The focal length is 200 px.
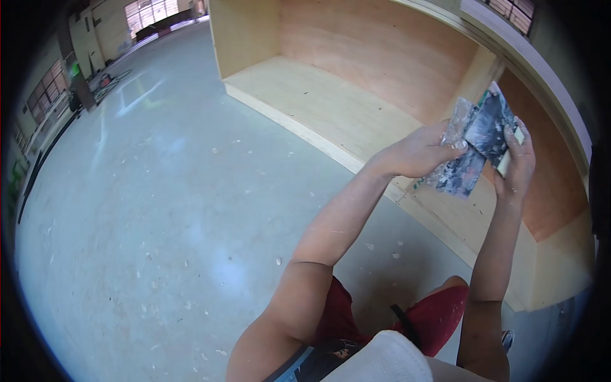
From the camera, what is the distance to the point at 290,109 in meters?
1.016

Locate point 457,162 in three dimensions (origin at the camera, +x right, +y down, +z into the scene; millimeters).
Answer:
(211, -38, 212)

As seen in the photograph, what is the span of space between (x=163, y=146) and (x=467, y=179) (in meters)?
1.348

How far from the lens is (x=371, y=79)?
3.560ft

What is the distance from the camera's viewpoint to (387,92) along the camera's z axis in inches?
42.19

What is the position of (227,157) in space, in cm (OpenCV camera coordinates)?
(-40.1, -16.3, 92.3)

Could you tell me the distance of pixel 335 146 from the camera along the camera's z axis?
89.9 cm

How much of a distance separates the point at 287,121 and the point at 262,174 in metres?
0.371

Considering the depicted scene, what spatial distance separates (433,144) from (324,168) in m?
0.643

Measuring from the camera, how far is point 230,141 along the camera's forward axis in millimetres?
1001

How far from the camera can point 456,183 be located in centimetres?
22.9

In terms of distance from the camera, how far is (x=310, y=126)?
95.4cm

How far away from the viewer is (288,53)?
1.338 m

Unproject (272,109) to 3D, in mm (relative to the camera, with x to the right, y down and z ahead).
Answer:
(-196, -464, 1059)

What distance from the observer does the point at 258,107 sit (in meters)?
1.111
